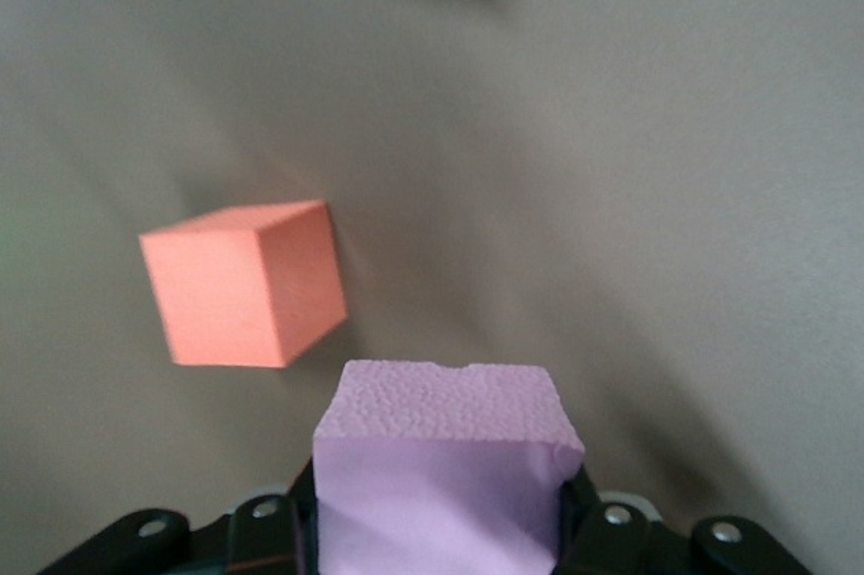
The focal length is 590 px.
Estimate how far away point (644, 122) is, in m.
0.244
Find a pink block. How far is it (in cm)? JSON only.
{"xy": [437, 492], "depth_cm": 12.3}
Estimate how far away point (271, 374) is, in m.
0.330
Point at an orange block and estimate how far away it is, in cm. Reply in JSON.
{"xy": [241, 285], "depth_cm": 24.6}
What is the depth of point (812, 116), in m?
0.227
